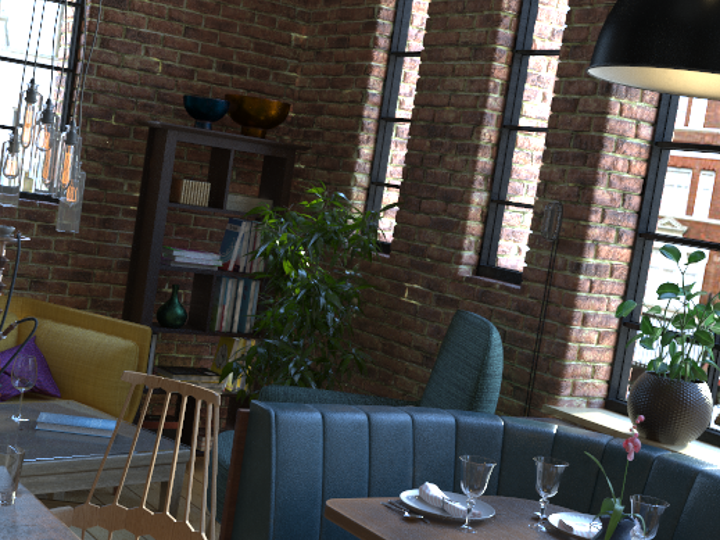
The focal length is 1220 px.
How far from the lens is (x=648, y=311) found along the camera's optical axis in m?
4.25

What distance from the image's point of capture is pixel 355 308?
533 centimetres

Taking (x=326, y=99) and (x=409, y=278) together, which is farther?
(x=326, y=99)

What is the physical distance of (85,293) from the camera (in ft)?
19.5

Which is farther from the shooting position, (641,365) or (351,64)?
(351,64)

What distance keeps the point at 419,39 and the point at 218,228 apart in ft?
4.67

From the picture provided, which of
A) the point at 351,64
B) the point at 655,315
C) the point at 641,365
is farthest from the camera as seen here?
the point at 351,64

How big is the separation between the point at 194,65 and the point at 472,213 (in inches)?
70.4

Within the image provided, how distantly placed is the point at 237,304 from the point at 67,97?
4.23 ft

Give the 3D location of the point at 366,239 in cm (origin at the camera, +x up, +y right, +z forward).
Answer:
(13, 3, 507)

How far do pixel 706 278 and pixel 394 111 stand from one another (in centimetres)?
200

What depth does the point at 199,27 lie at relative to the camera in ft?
20.0

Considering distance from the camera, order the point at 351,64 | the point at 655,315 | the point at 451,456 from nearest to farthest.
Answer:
the point at 451,456 → the point at 655,315 → the point at 351,64

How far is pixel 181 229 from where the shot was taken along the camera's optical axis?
617cm

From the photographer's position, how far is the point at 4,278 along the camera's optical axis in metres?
5.73

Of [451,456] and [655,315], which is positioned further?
[655,315]

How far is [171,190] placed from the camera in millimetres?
5879

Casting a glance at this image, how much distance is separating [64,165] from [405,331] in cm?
185

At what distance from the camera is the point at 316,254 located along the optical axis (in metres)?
5.13

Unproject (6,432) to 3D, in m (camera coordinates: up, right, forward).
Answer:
(-0.56, -1.21, 4.17)

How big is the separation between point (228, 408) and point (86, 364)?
1.14m

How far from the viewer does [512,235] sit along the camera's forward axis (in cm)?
506

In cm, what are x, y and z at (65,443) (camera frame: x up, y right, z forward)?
(-59, -100, 414)
